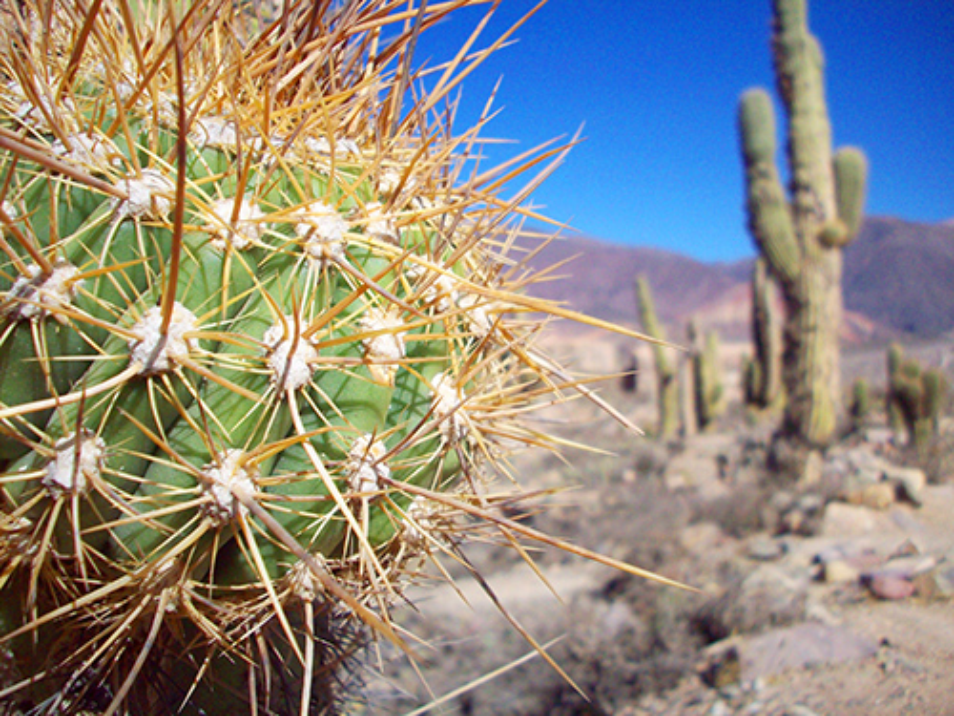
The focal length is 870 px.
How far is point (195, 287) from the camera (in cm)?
229.6
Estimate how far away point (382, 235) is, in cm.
236.7
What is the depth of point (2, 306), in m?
2.245
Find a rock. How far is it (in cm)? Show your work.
Position in the image: (792, 650)
Edge pixels: (708, 657), (876, 642)
Size in pixels = √((876 − 708)² + (657 − 642)²) = 169 px
Real size ≈ 71.4 cm
Distance from the camera = focal length × real size / size in pixels = 870 × 71.4 / 169 = 367.6 cm
